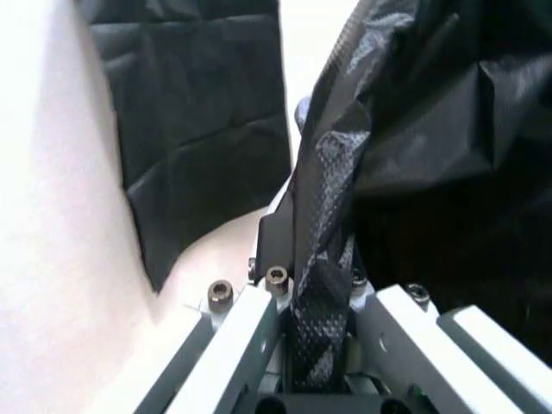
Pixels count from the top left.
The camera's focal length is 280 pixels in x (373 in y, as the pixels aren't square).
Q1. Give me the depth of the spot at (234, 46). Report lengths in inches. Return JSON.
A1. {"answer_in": 16.0}

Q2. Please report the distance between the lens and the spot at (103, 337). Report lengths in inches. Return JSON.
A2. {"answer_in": 14.3}

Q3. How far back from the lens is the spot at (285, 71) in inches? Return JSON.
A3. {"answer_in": 20.9}

